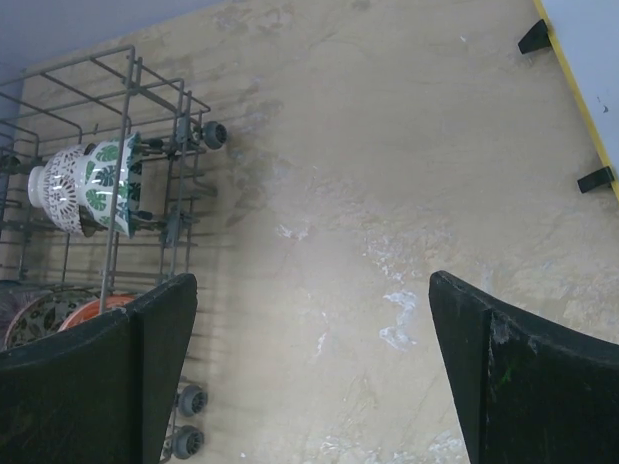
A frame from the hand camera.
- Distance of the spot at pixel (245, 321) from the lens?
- In this image, the depth of the spot at pixel (245, 321) is roughly 47.0 centimetres.
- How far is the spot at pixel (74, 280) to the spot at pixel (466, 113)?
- The Euclidean distance from the spot at pixel (74, 280) to the spot at pixel (466, 113) measures 60.8 centimetres.
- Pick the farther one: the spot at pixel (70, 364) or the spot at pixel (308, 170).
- Comparing how far the spot at pixel (70, 364) and the spot at pixel (308, 170) are from the camera, the farther is the spot at pixel (308, 170).
